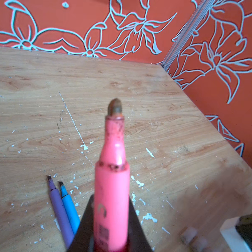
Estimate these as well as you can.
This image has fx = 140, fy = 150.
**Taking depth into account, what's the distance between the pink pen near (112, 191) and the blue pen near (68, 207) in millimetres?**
220

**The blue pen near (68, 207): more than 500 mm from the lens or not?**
Nope.

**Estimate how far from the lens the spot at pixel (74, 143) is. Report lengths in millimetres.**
308

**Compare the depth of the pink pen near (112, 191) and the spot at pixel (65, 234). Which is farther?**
spot at pixel (65, 234)

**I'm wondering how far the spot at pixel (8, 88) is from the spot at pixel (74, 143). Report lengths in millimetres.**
213

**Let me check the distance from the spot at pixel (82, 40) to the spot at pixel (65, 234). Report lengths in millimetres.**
558

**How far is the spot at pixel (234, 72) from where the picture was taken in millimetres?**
622

